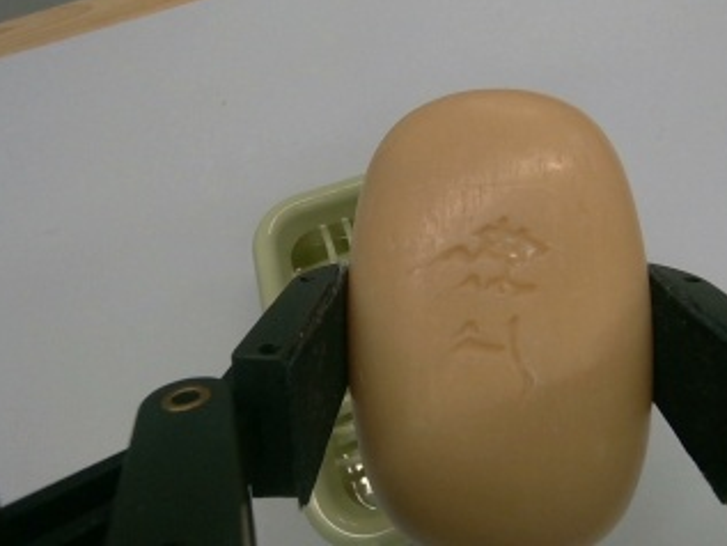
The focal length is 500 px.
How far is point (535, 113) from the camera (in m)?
0.092
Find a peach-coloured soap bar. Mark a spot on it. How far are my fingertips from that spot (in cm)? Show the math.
Where the fingertips would meet: pixel (483, 304), depth ≈ 11.4 cm
Peach-coloured soap bar: pixel (498, 292), depth ≈ 8.0 cm
Ahead = object depth − fingertip depth = 8.0 − 11.4 = -3.4 cm
Right of the fingertips ≈ 0.0 cm
Down from the fingertips ≈ -0.4 cm
Distance = √(ahead² + right² + down²) = √((-3.4)² + 0.0² + (-0.4)²) = 3.4 cm
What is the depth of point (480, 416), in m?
0.076
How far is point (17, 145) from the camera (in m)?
0.250
